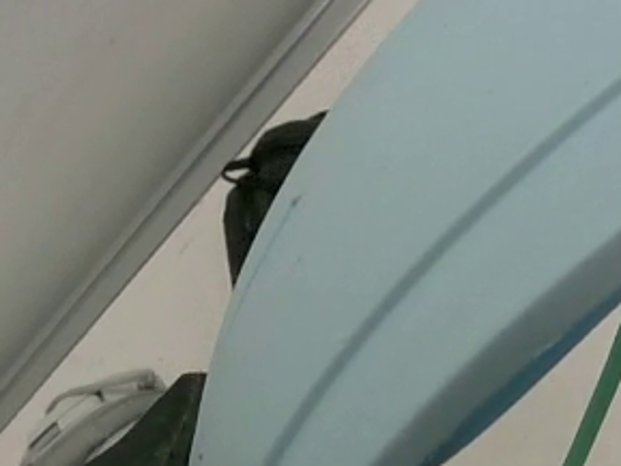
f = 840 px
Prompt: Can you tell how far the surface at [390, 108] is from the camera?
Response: Close to 3.3 in.

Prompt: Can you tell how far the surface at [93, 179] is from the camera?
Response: Close to 26.3 in.

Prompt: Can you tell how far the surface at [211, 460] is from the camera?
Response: Close to 3.3 in.

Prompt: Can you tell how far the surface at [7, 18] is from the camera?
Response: Close to 21.8 in.

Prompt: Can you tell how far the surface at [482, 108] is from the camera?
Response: Close to 2.9 in.

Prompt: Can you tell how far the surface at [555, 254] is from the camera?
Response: Close to 2.4 in.

